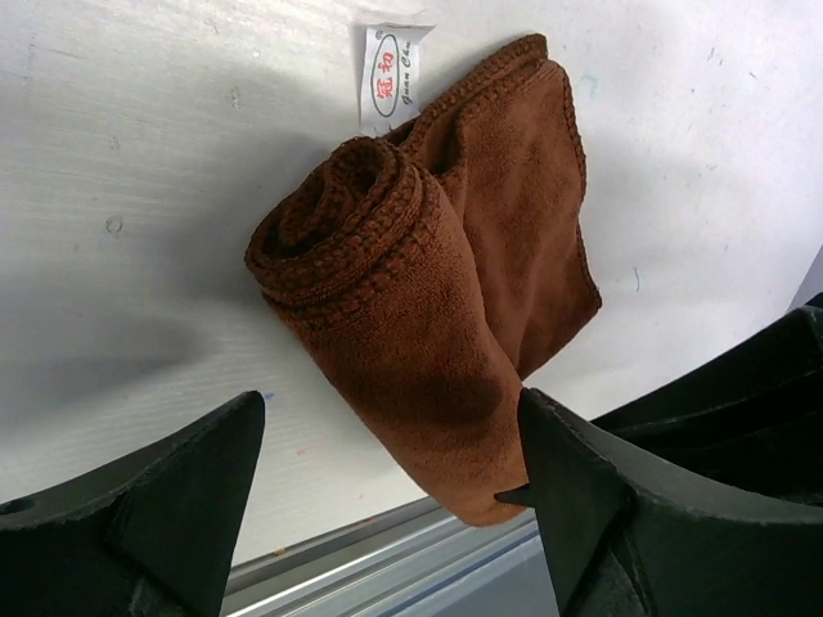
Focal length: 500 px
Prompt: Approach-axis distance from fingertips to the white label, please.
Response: 84mm

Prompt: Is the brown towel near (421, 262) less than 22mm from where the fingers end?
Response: no

